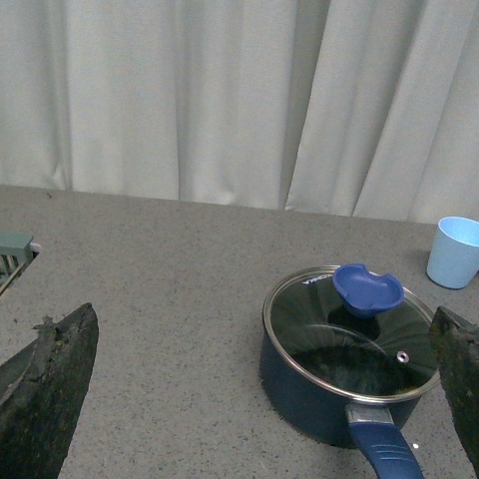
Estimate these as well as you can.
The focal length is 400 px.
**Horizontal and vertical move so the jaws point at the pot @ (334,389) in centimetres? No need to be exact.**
right 8 cm / down 19 cm

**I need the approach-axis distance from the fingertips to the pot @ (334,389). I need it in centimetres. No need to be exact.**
14 cm

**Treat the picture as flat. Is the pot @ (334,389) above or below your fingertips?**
below

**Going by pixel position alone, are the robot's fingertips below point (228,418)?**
no

